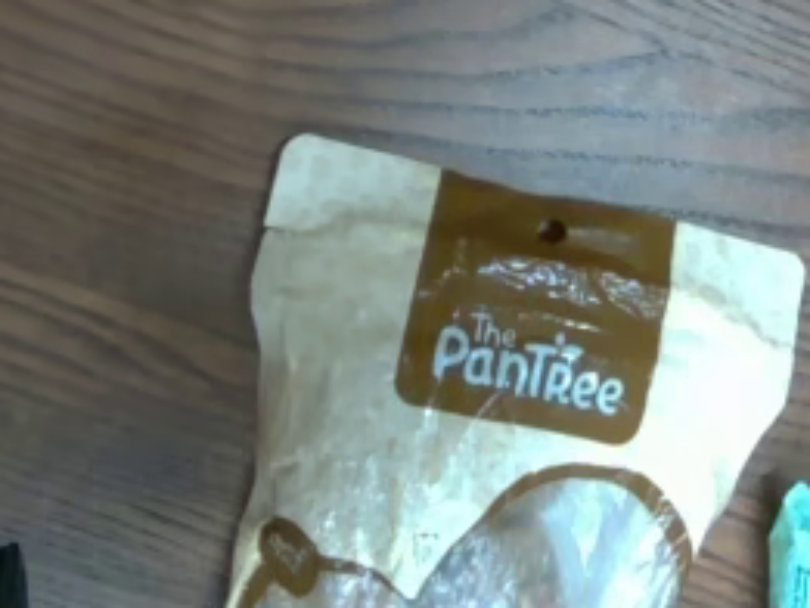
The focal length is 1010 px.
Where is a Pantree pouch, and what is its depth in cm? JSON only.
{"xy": [529, 345], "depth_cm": 27.0}
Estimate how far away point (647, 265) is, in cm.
28.4
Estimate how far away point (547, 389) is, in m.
0.270
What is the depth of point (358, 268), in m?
0.270
